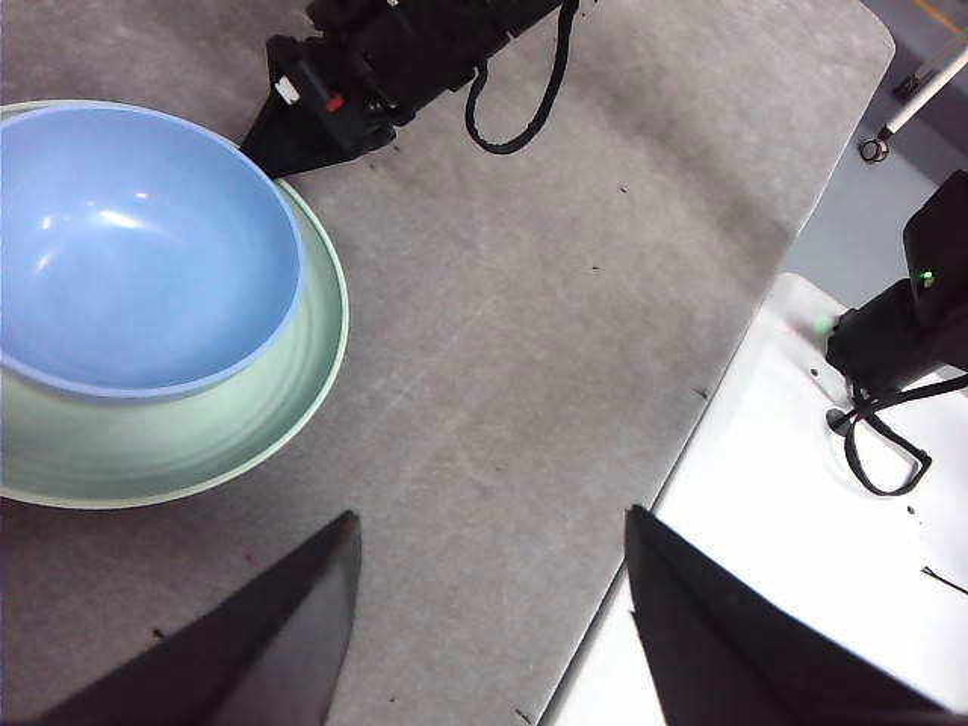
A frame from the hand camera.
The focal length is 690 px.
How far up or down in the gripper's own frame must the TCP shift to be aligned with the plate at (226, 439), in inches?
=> down 2.4 in
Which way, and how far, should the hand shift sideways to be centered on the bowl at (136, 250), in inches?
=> left 6.3 in
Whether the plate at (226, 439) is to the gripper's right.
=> no
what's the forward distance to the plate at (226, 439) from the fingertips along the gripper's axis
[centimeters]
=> approximately 15.6 cm
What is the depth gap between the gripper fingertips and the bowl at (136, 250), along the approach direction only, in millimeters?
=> approximately 200 mm
